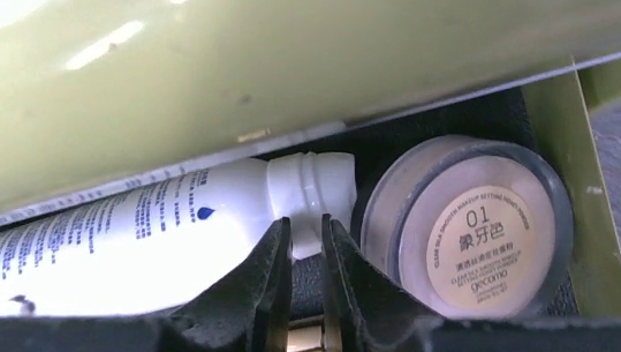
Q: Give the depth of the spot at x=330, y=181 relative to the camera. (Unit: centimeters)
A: 15.3 cm
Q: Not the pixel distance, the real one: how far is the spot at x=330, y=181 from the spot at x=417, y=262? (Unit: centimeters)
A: 3.5 cm
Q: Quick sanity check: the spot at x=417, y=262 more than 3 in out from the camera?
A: yep
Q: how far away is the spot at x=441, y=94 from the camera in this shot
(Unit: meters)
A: 0.093 m
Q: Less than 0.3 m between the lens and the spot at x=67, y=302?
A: yep
